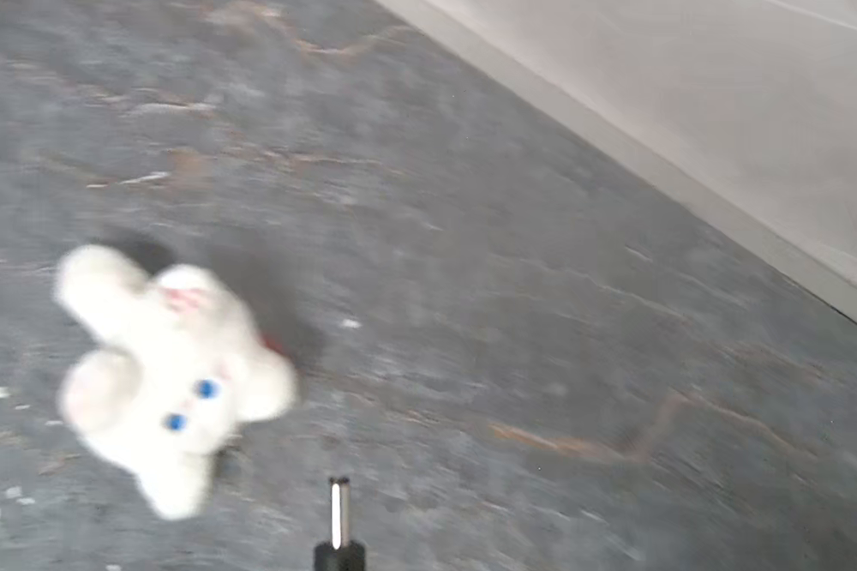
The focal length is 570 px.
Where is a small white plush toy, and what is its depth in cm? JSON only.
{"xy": [158, 397], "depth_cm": 20.6}
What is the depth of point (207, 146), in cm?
27.8
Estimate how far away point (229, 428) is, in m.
0.22
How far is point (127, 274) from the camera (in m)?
0.23
